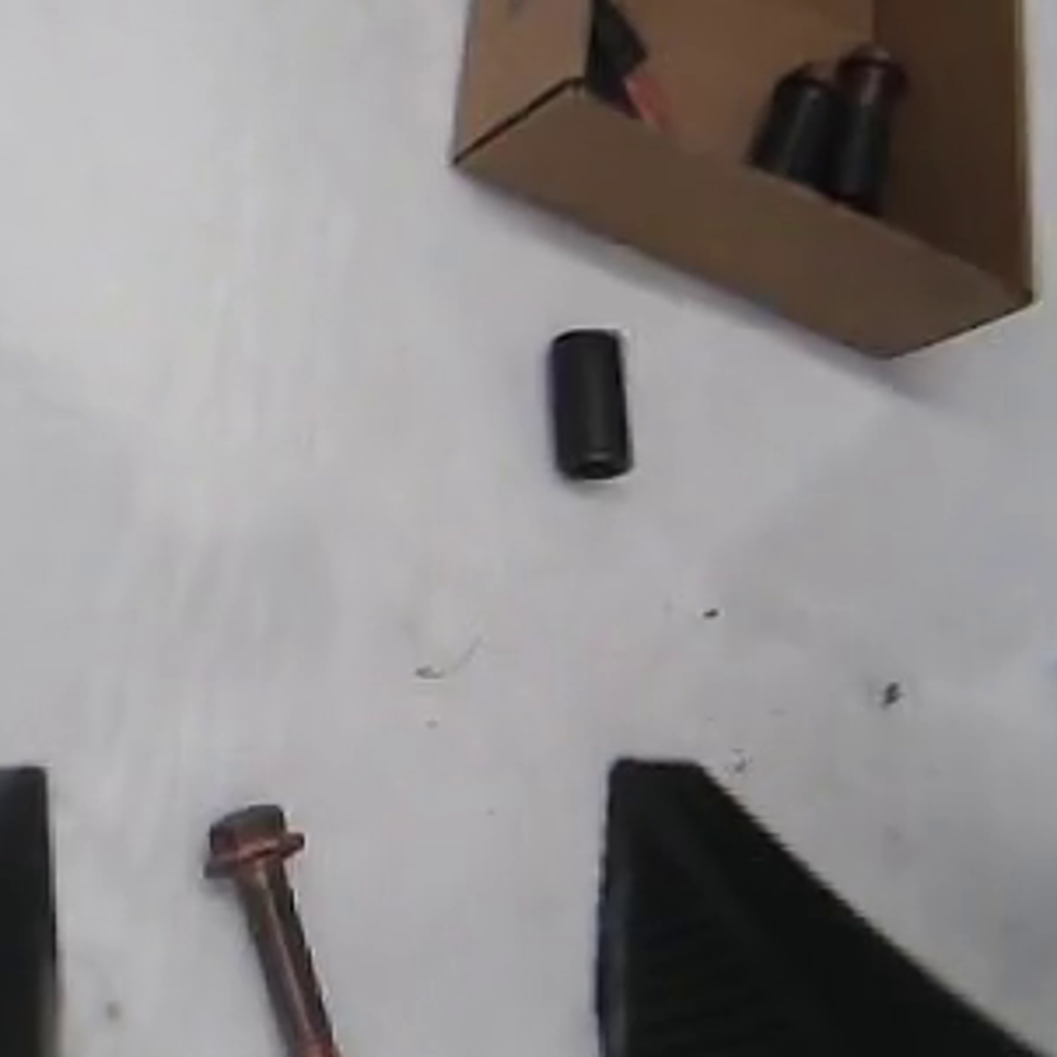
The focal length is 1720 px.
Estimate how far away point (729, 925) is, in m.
0.092
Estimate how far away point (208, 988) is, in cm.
33.0
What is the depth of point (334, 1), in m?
0.424
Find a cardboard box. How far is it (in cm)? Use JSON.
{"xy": [743, 253], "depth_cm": 44.2}
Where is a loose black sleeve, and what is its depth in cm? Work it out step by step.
Location: (586, 400)
Endpoints: (581, 329), (594, 479)
Size in pixels = √((594 - 581)² + (479 - 329)²) = 151 px
Actual size ≈ 3.6 cm
Distance = focal length × actual size / size in pixels = 1720 × 3.6 / 151 = 41.0 cm
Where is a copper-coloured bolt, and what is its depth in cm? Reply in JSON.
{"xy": [295, 1002], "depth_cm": 32.7}
